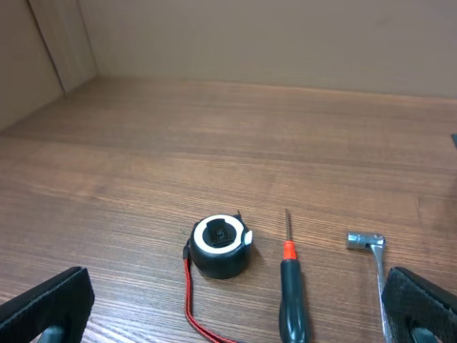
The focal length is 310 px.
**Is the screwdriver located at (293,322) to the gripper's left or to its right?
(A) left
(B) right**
B

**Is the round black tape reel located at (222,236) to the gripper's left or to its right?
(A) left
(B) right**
A

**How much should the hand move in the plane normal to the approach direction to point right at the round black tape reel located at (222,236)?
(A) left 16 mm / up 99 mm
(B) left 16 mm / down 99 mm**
B

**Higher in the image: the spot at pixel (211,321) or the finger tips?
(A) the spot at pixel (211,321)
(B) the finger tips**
B

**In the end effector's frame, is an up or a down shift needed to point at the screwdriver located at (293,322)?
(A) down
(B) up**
A

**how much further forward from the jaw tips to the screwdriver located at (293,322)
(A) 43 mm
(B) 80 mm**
B

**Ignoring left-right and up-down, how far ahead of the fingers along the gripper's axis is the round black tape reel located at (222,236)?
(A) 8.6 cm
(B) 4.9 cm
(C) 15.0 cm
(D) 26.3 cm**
C

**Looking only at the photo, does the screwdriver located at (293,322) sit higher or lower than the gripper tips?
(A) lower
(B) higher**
A

